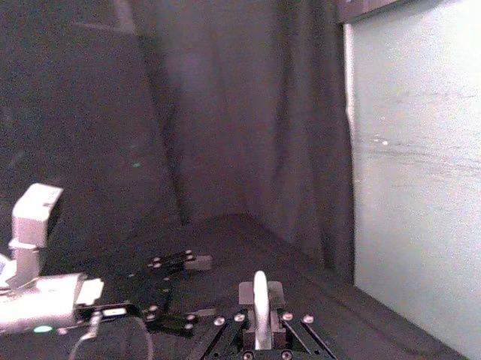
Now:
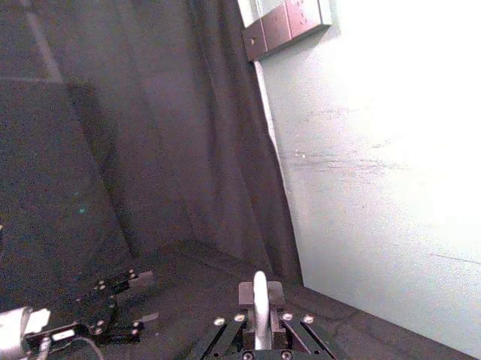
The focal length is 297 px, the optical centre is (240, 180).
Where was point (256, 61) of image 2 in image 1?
[347, 24]
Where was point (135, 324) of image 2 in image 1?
[190, 317]
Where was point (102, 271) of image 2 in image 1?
[153, 235]
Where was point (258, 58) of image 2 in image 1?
[352, 20]
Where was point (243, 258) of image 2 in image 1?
[294, 243]
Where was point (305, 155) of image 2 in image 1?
[387, 142]
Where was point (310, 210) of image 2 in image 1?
[380, 204]
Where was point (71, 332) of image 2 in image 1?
[123, 310]
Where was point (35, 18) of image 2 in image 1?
out of view
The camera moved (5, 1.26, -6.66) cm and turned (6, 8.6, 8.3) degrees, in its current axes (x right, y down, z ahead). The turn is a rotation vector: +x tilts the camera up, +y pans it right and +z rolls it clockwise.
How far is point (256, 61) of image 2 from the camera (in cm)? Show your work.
Same point in image 1: (347, 24)
Lens distortion: small
With the camera's turn undone = (347, 24) rotated by (-6, -8.6, -8.3) degrees = (276, 57)
Shift in x = 276 - 256 = 20 px
Pixels from centre = 276 - 240 = 36 px
Depth = (focal length * move right - pixels from centre * move ahead) / shift = (297 * 5 - 36 * (-6.66)) / 20 = (1485 - (-239.76)) / 20 = 1724.76 / 20 = 86.2 cm
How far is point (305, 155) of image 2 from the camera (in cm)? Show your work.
Same point in image 1: (387, 142)
Lens distortion: small
With the camera's turn undone = (387, 142) rotated by (-6, -8.6, -8.3) degrees = (330, 158)
Shift in x = 330 - 305 = 25 px
Pixels from centre = 330 - 240 = 90 px
Depth = (focal length * move right - pixels from centre * move ahead) / shift = (297 * 5 - 90 * (-6.66)) / 25 = (1485 - (-599.4)) / 25 = 2084.4 / 25 = 83.4 cm
